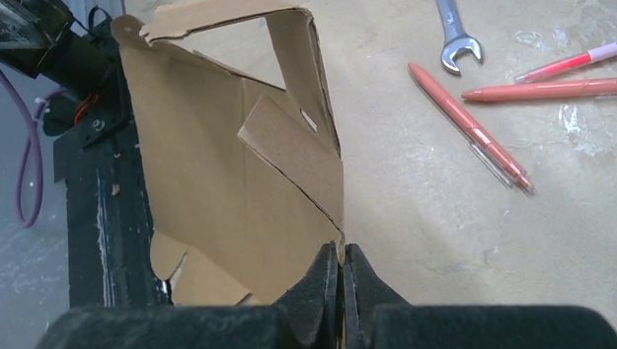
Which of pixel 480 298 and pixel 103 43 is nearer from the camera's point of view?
pixel 480 298

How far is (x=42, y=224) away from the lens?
51.1 cm

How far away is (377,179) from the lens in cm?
34.2

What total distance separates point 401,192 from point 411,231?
0.104 ft

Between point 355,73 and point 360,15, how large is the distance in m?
0.068

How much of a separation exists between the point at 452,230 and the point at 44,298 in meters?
0.416

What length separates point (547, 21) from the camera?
320mm

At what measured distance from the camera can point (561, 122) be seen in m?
0.289

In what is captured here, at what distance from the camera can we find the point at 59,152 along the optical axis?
54.8 cm

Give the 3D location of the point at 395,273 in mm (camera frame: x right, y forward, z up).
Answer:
(64, 309, -72)

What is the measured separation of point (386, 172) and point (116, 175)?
1.009ft

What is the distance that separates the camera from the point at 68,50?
1.664 ft

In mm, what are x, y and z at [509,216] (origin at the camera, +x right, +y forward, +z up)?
(139, 284, -29)

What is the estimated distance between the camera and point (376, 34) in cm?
39.6

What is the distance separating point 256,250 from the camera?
1.075 ft

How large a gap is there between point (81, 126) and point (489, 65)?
469 mm

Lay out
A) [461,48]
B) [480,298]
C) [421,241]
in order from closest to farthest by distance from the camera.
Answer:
[480,298] → [421,241] → [461,48]

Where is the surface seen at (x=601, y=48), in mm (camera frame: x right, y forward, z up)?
(210, 284, 90)

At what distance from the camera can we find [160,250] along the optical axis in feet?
1.325

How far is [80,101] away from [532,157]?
1.704ft

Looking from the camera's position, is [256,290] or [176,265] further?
[176,265]

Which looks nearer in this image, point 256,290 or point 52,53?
point 256,290

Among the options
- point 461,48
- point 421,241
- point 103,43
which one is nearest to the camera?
point 421,241
